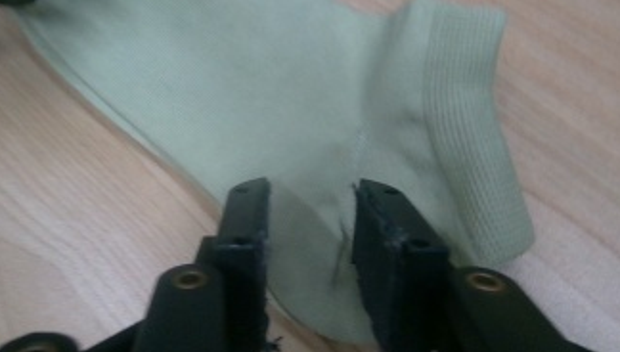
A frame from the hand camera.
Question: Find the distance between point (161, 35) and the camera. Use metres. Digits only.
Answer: 0.139

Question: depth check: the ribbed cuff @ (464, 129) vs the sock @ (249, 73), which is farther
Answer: sock

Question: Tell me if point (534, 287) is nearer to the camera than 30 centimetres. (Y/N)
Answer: Y

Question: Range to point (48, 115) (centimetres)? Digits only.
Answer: 13.8

